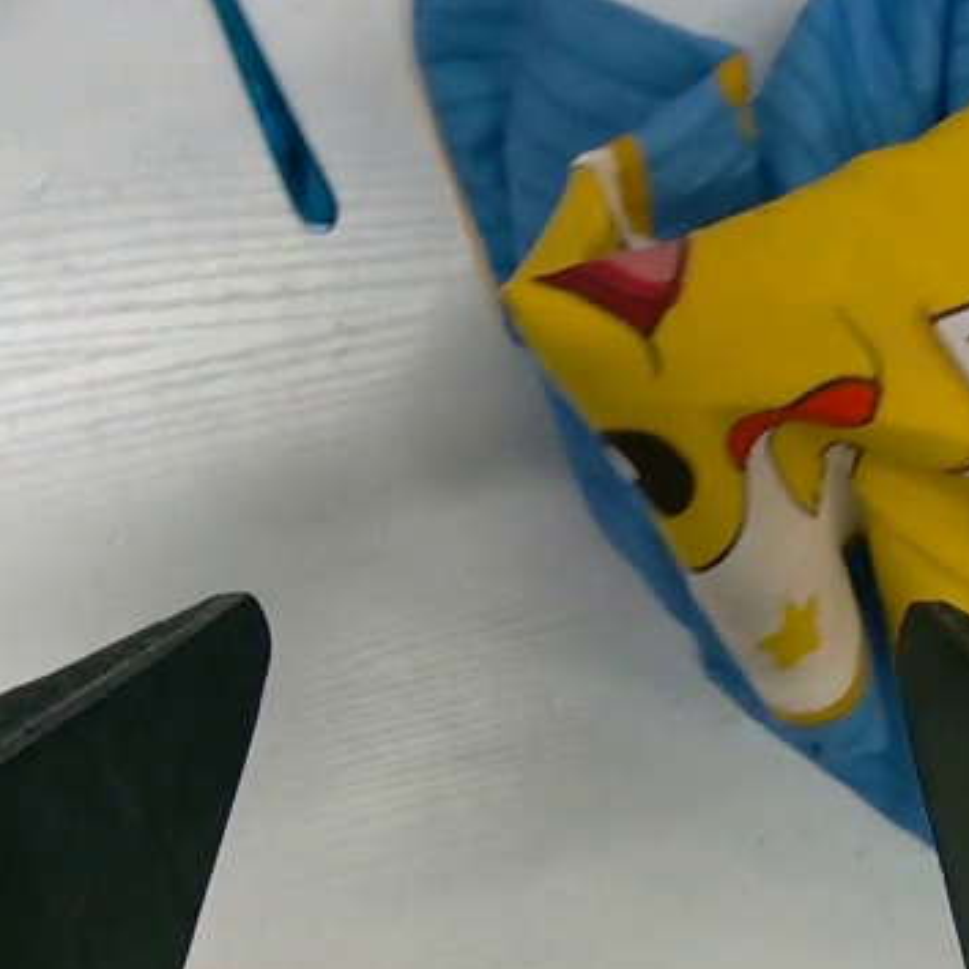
How much left-right adjustment before the fingers are lined up with the cloth at (x=836, y=313)?
[a] 4.8 centimetres to the right
[b] 4.8 centimetres to the left
[a] 4.8 centimetres to the right
how far in front of the tool tip is the blue utensil at (x=307, y=184), along the approach
[a] 67.1 centimetres
[b] 15.7 centimetres
[c] 32.5 centimetres
[b] 15.7 centimetres
Gripper aimed at the blue utensil at (x=307, y=184), within 4 centimetres?
[a] No
[b] Yes
[a] No
